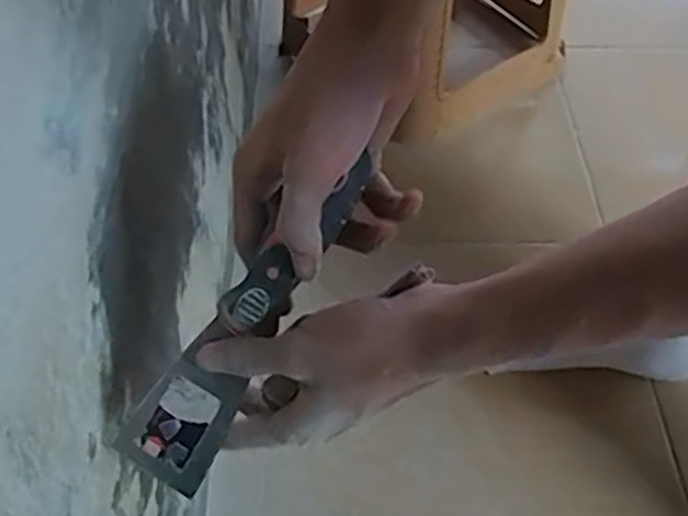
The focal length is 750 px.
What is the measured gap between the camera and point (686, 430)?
0.77 m

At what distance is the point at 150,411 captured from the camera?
386 millimetres

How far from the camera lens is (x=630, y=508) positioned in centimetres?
71.3

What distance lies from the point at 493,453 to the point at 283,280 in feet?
1.49

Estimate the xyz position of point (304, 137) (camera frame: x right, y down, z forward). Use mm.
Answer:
(-17, -52, 323)

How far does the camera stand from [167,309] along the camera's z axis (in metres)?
0.56

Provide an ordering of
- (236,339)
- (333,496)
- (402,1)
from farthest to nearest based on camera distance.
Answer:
(333,496)
(236,339)
(402,1)

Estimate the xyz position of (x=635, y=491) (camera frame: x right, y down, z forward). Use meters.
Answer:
(0.281, 0.225, 0.727)

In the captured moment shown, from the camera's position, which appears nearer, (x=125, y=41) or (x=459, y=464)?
(x=125, y=41)

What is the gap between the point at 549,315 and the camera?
298mm

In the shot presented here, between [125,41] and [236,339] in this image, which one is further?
[125,41]

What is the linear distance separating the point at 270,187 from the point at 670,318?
0.18m

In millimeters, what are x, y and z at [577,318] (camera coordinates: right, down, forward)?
(91, 24, 292)

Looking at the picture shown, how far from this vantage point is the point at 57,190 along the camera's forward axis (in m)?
0.33

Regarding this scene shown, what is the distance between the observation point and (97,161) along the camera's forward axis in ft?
1.26

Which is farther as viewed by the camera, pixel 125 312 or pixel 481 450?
pixel 481 450

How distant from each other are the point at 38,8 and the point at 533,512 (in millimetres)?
604

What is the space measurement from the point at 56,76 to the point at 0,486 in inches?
6.72

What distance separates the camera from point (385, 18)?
32.1cm

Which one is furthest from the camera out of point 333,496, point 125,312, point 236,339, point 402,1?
point 333,496

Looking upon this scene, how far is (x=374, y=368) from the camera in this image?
1.081 ft

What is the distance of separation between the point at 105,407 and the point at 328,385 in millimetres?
145

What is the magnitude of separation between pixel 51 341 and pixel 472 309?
182 millimetres
